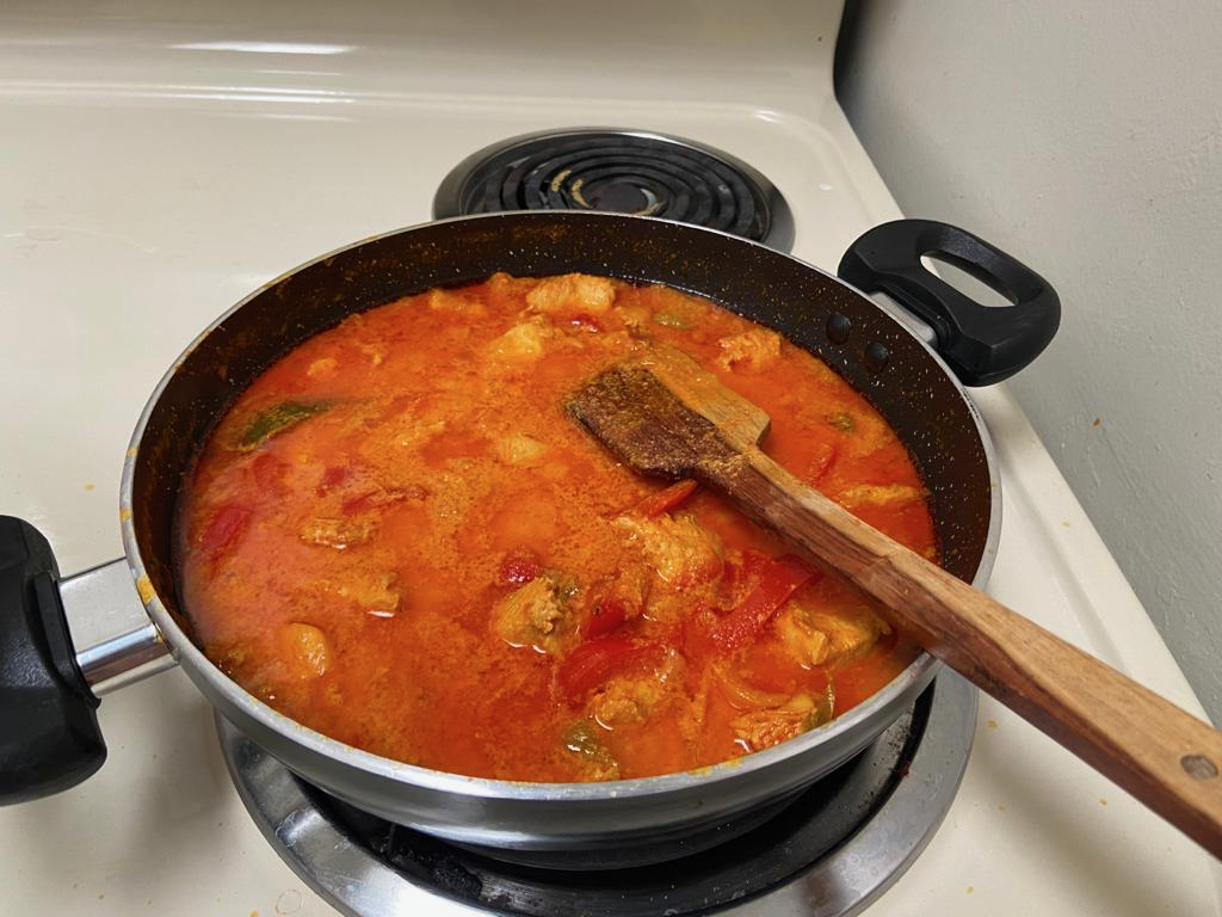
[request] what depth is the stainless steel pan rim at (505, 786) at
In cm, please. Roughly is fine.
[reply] 32 cm
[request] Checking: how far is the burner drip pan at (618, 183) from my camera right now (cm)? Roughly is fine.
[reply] 65 cm
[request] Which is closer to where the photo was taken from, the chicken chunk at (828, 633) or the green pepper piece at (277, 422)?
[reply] the chicken chunk
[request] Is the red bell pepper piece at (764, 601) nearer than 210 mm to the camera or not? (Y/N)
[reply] N
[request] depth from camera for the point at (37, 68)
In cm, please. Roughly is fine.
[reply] 71 cm
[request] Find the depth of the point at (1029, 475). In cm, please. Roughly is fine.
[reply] 51 cm
